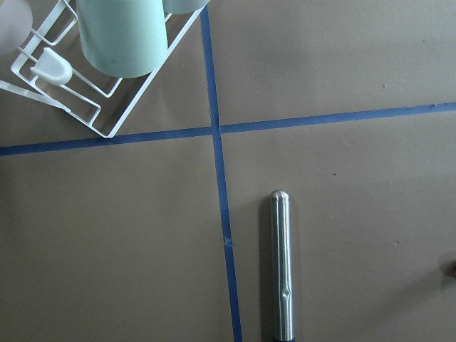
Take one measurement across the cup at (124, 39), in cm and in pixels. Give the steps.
Real size: about 7.0 cm
Opposite edges: (80, 39), (167, 39)
Apparent size = 167 - 80 = 87 px
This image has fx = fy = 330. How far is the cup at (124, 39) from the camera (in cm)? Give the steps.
Distance from the camera = focal length * real size / apparent size = 330 * 7.0 / 87 = 26.6 cm
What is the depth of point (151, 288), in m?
0.39
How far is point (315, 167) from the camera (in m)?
0.40
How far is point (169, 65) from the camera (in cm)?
38.2
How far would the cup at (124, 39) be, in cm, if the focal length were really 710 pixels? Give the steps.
Distance from the camera = focal length * real size / apparent size = 710 * 7.0 / 87 = 57.1 cm
